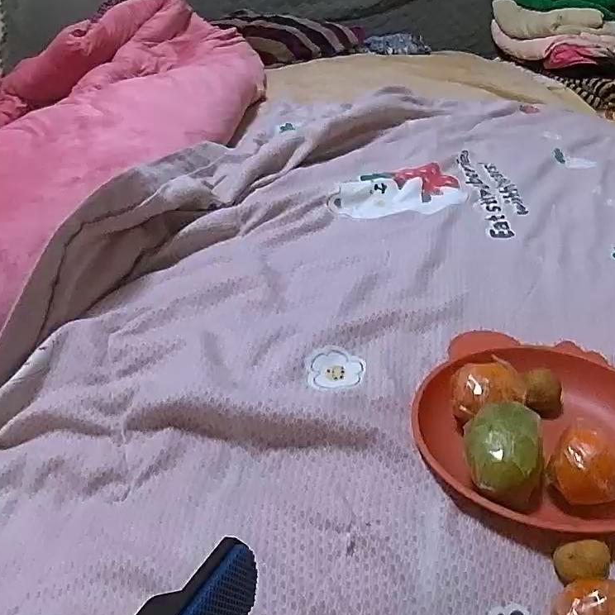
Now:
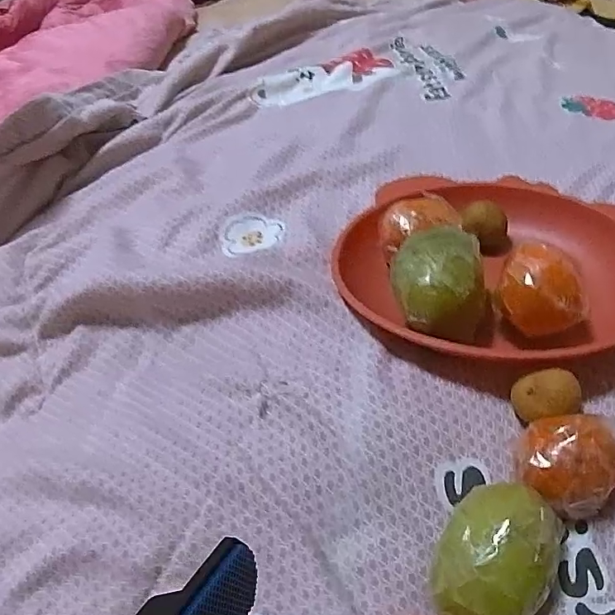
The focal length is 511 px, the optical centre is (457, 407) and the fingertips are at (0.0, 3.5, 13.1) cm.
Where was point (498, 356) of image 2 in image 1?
[548, 526]
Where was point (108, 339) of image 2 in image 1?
[197, 446]
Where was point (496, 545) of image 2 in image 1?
out of view
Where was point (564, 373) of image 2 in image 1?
[599, 543]
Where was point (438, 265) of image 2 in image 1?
[509, 444]
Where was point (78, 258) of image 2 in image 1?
[165, 355]
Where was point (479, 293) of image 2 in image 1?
[537, 469]
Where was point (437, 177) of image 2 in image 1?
[503, 335]
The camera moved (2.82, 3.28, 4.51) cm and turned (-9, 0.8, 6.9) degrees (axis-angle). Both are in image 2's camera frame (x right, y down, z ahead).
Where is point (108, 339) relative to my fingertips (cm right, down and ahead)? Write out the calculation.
In image 1: (197, 446)
Lens distortion: too large to triangulate
Estimated depth: about 20.8 cm
Right of the camera: about -17.3 cm
Down from the camera: about -3.4 cm
Offset = (right, down, depth) - fingertips = (-17.3, -3.4, 20.8) - (0.0, 3.5, 13.1) = (-17.3, -6.9, 7.7) cm
Would the fingertips close on that exact spot? no
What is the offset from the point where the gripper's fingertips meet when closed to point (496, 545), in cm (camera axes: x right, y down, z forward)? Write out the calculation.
In image 1: out of view, so can't triangulate
Estimated depth: about 14.3 cm
Right of the camera = (x - centre x) * depth / focal length = (496 - 457) * 14.3 / 511 = 1.1 cm
Down from the camera = (y - centre y) * depth / focal length = (545 - 407) * 14.3 / 511 = 3.9 cm
Offset = (right, down, depth) - fingertips = (1.1, 3.9, 14.3) - (0.0, 3.5, 13.1) = (1.1, 0.4, 1.2) cm
Would the fingertips close on that exact spot? maybe
